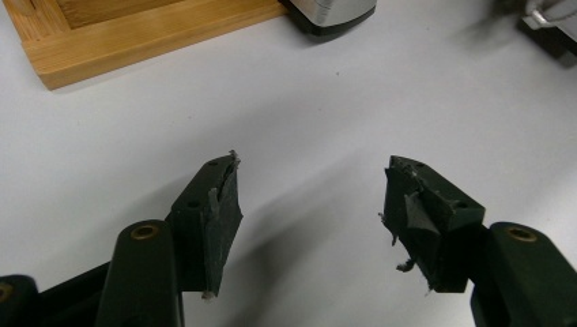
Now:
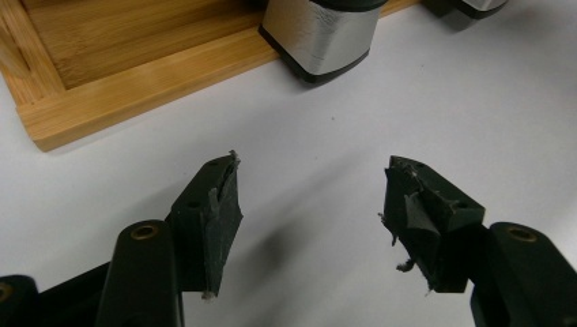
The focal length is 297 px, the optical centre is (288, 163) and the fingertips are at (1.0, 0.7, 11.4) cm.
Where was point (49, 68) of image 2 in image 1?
[55, 8]
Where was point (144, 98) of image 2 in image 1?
[151, 41]
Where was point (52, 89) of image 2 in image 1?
[57, 27]
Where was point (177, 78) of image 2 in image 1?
[183, 24]
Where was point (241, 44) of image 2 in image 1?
out of view
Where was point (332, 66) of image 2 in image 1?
[339, 18]
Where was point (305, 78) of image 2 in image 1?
[311, 31]
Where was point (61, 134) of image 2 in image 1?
[68, 71]
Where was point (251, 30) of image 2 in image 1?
out of view
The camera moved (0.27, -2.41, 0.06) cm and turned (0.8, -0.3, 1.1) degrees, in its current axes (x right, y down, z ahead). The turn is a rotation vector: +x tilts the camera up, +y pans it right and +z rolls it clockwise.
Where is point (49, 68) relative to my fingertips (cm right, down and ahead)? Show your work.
Same point in image 1: (55, 8)
Lens distortion: small
Without the rotation = (55, 8) rotated by (-0.8, 0.3, -1.1) degrees = (56, 18)
Shift in y = 18 - 68 = -50 px
Pixels from centre = 18 - 163 = -145 px
Depth = (focal length * move down - pixels from centre * move ahead) / shift = (297 * (-2.41) - (-145) * 0.06) / (-50) = (-715.77 - (-8.7)) / (-50) = -707.07 / (-50) = 14.1 cm
Right of the camera: about -11.5 cm
Down from the camera: about -4.6 cm
Offset = (right, down, depth) - fingertips = (-11.5, -4.6, 14.1) - (1.0, 0.7, 11.4) = (-12.5, -5.3, 2.7) cm
Between the fingers? no
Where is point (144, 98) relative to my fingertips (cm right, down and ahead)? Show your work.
Same point in image 1: (151, 41)
Lens distortion: small
Without the rotation = (151, 41) rotated by (-0.8, 0.3, -1.1) degrees = (151, 49)
Shift in y = 49 - 98 = -49 px
Pixels from centre = 49 - 163 = -114 px
Depth = (focal length * move down - pixels from centre * move ahead) / shift = (297 * (-2.41) - (-114) * 0.06) / (-49) = (-715.77 - (-6.84)) / (-49) = -708.93 / (-49) = 14.5 cm
Right of the camera = (x - centre x) * depth / focal length = (144 - 288) * 14.5 / 297 = -7.0 cm
Down from the camera = (y - centre y) * depth / focal length = (98 - 163) * 14.5 / 297 = -3.2 cm
Offset = (right, down, depth) - fingertips = (-7.0, -3.2, 14.5) - (1.0, 0.7, 11.4) = (-8.0, -3.9, 3.1) cm
Between the fingers? no
